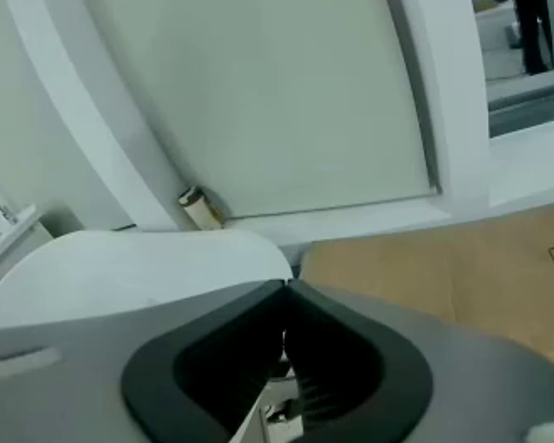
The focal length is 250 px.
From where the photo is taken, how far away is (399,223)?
0.62 meters

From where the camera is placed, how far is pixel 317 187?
779mm

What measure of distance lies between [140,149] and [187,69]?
0.30 meters

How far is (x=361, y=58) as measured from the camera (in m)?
0.50

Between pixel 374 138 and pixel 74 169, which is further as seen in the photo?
pixel 74 169

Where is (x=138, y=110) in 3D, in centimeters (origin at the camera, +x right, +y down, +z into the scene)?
(-46.0, -34.5, 72.0)

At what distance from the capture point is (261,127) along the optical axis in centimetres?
67.9

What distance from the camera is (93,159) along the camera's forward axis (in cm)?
74.1

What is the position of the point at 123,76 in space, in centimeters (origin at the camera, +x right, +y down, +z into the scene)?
(-49.8, -43.4, 65.0)

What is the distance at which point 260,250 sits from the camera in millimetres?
643

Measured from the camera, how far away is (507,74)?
649 millimetres

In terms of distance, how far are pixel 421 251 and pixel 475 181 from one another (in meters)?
0.24

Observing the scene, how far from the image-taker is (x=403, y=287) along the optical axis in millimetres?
374

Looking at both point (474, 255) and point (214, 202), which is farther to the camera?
point (214, 202)

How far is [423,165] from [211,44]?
0.68 m

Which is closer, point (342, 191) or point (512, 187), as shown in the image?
point (512, 187)

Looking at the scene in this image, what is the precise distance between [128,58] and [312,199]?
73.4 cm

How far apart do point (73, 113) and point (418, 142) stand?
1.05m

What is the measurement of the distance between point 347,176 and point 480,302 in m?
0.51

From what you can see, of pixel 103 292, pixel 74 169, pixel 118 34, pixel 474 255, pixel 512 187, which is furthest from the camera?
pixel 74 169

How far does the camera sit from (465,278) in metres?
0.33

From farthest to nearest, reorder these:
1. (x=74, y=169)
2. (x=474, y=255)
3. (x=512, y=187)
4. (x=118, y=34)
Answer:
(x=74, y=169)
(x=118, y=34)
(x=512, y=187)
(x=474, y=255)

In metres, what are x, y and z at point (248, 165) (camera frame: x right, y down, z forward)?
(-0.091, -0.172, 0.776)
